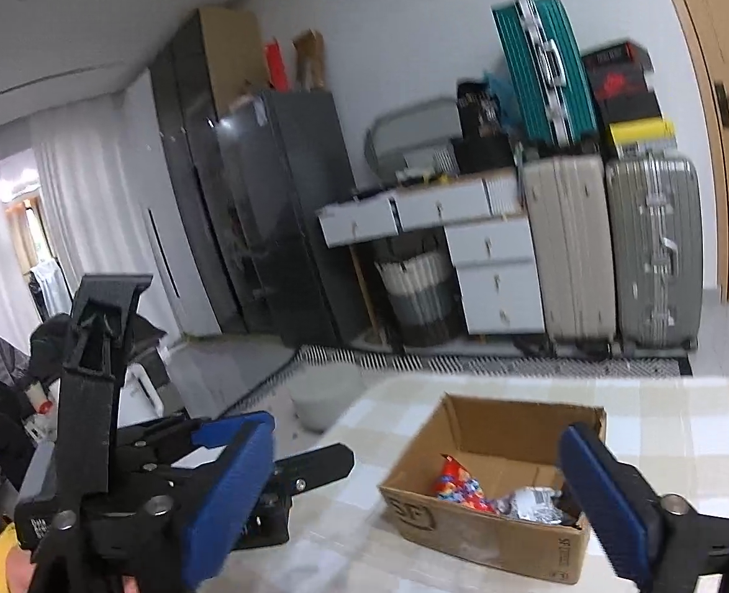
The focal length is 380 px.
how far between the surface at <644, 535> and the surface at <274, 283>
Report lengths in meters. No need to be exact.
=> 2.6
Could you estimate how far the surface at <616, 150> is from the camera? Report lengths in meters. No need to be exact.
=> 1.2
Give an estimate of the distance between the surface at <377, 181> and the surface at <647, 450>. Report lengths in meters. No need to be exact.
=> 2.3
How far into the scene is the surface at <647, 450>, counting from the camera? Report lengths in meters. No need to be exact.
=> 0.4
